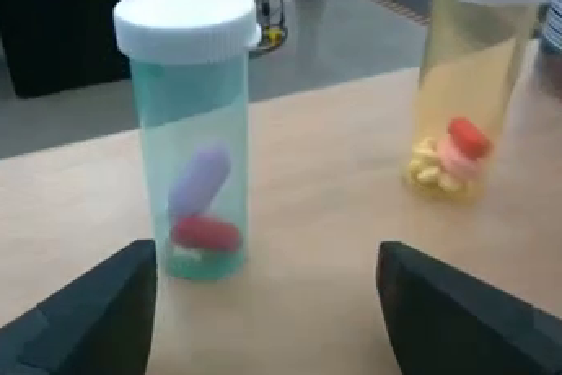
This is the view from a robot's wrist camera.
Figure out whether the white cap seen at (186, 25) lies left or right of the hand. Left
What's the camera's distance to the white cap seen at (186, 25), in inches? 3.8 inches
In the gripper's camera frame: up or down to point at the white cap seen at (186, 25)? Up
